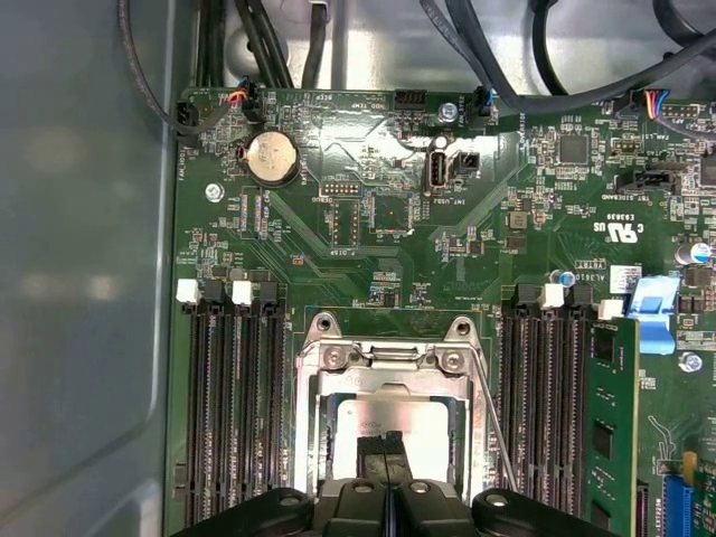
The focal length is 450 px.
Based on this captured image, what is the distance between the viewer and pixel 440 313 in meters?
0.179

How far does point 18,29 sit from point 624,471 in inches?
8.42

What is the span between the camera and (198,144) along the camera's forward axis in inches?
7.17

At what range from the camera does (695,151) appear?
18.0cm

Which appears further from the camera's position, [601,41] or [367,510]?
[601,41]

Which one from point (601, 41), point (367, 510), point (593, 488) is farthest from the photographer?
point (601, 41)

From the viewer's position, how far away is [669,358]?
17.8 cm

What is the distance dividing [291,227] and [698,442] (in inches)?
7.31

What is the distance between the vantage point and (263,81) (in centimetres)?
19.6

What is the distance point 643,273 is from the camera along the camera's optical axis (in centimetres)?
17.9

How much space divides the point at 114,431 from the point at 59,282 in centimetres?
5.7

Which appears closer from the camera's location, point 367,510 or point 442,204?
point 367,510

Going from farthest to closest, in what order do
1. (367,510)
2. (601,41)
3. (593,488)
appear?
(601,41) → (593,488) → (367,510)

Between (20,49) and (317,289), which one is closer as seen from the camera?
(20,49)

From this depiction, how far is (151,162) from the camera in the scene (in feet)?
0.546

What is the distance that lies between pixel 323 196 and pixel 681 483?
18.0cm

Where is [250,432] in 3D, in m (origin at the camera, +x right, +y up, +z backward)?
(-0.042, -0.063, -0.176)

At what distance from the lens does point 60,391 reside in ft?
0.389

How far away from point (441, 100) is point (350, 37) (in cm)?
5.3

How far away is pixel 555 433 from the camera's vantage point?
17.3 centimetres

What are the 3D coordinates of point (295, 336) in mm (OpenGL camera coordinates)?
(-24, -25, -178)

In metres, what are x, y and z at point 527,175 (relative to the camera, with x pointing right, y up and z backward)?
(0.070, 0.040, -0.180)

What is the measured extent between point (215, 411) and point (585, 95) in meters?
0.193
